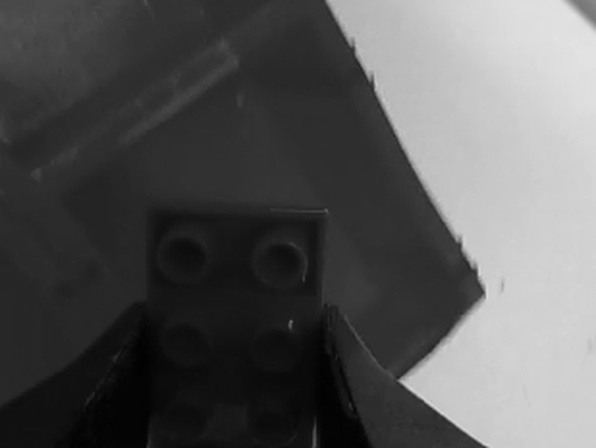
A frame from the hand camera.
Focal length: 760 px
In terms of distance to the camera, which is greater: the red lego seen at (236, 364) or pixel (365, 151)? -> Pixel (365, 151).
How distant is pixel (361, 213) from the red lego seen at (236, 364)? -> 7.4 inches.
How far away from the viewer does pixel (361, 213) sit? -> 12.4 inches.
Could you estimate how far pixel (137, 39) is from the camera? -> 11.5 inches.
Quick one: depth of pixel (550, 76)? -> 15.6 inches.
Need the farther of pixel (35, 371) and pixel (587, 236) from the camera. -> Pixel (587, 236).
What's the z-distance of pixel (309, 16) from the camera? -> 9.5 inches.
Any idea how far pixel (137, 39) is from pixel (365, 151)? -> 3.9 inches.
